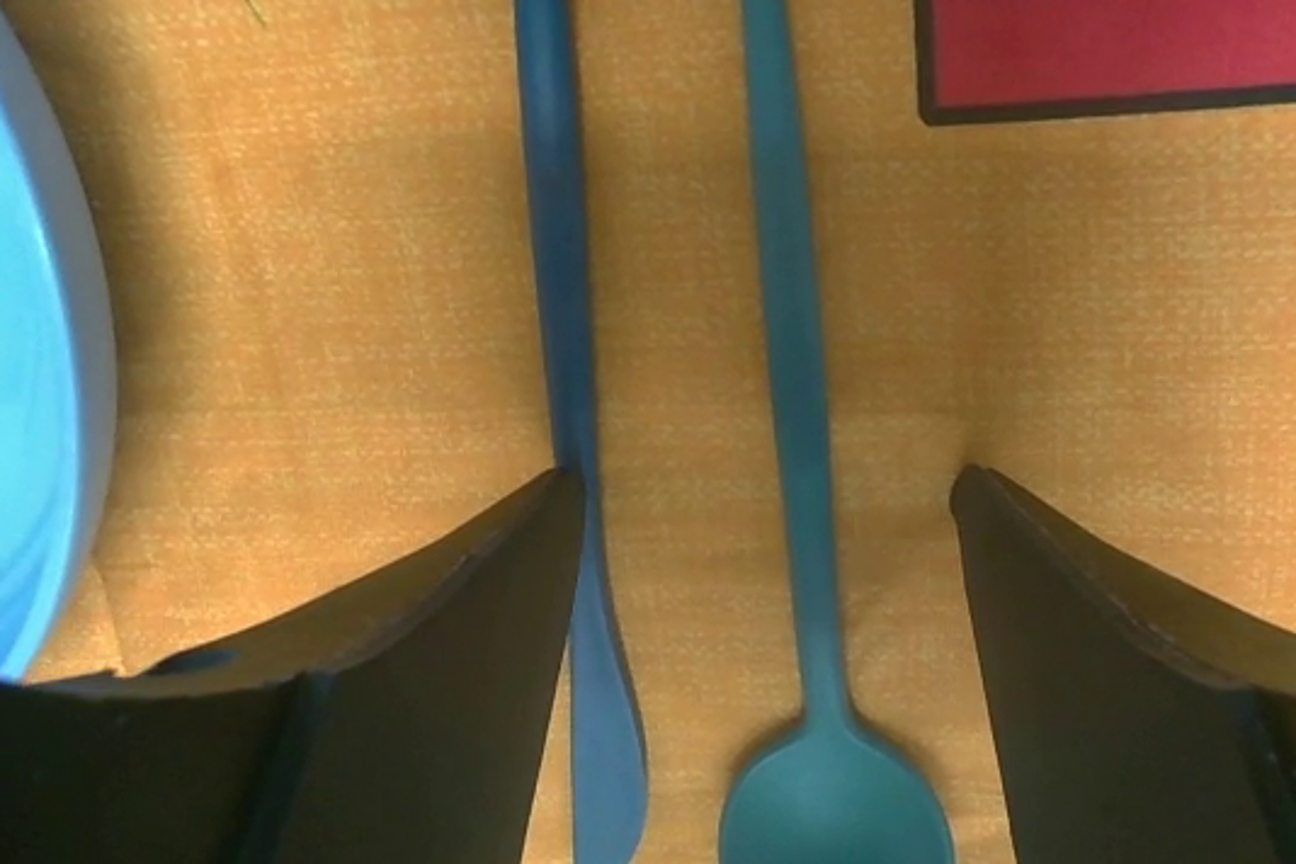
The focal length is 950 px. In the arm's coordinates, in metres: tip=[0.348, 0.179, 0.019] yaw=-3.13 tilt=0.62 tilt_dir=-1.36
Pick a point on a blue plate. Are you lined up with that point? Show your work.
Blue plate: pixel (54, 345)
Going straight down, the gripper lands at: (767, 475)
Error right in the image ≈ -0.098 m
Error up in the image ≈ 0.025 m
Image right, in the arm's axes = (cos(yaw), sin(yaw)) = (cos(-3.13), sin(-3.13)) = (-1.000, -0.012)
Image up, in the arm's axes = (-sin(yaw), cos(yaw)) = (0.012, -1.000)
Move = error right × image right + error up × image up = -0.098 × (-1.000, -0.012) + 0.025 × (0.012, -1.000) = (0.098, -0.024) m
Goal = tip + move = (0.348, 0.179) + (0.098, -0.024) = (0.446, 0.155) m
Length of the move = √(0.098² + (-0.024)²) = 0.101 m
Lined up (within 0.02 m)? 0.101 ≥ 0.02, so no
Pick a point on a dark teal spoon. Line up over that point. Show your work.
Dark teal spoon: pixel (836, 843)
Going straight down, the gripper lands at: (767, 475)
Error right in the image ≈ 0.012 m
Error up in the image ≈ -0.069 m
Image right, in the arm's axes = (cos(yaw), sin(yaw)) = (cos(-3.13), sin(-3.13)) = (-1.000, -0.012)
Image up, in the arm's axes = (-sin(yaw), cos(yaw)) = (0.012, -1.000)
Move = error right × image right + error up × image up = 0.012 × (-1.000, -0.012) + (-0.069) × (0.012, -1.000) = (-0.013, 0.069) m
Goal = tip + move = (0.348, 0.179) + (-0.013, 0.069) = (0.335, 0.248) m
Length of the move = √((-0.013)² + 0.069²) = 0.070 m
Lined up already (within 0.02 m)? 0.070 ≥ 0.02, so no
